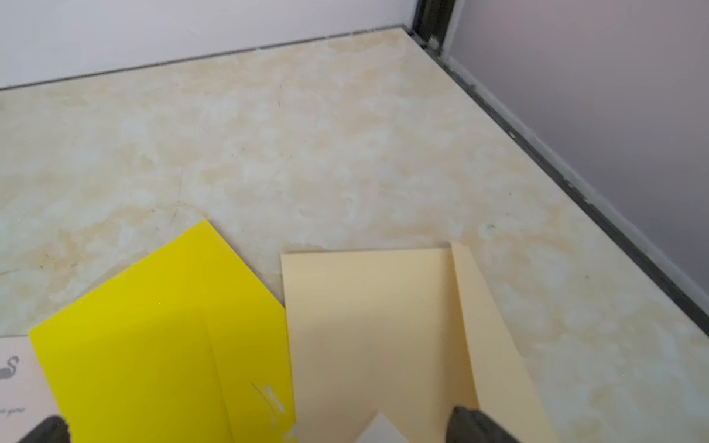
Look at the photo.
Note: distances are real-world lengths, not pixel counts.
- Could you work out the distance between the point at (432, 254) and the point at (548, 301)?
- 2.4 inches.
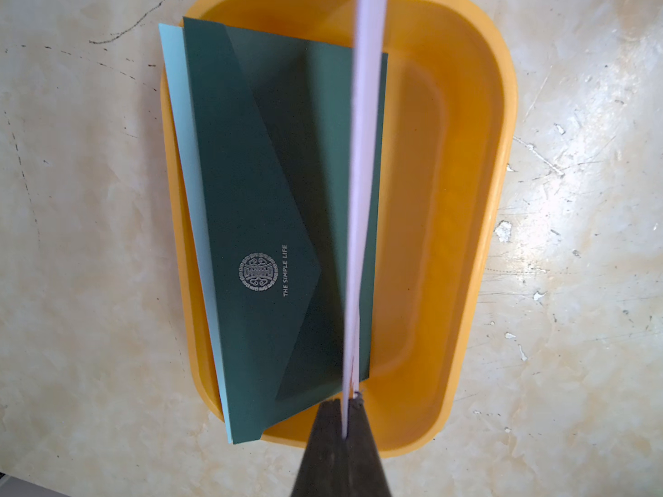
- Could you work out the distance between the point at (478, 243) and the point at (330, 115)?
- 3.8 inches.
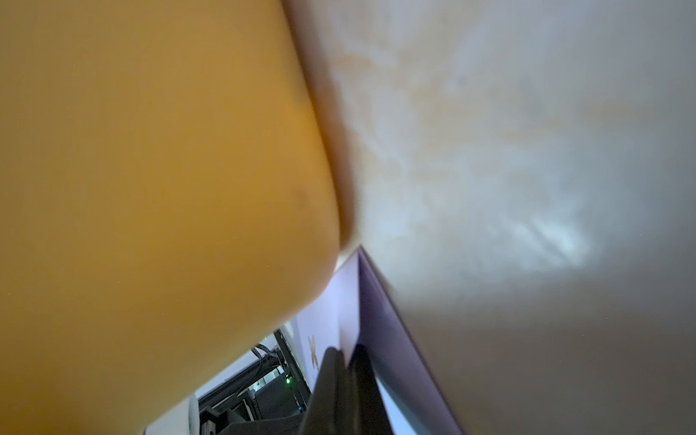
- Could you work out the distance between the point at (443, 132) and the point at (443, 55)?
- 0.3 inches.
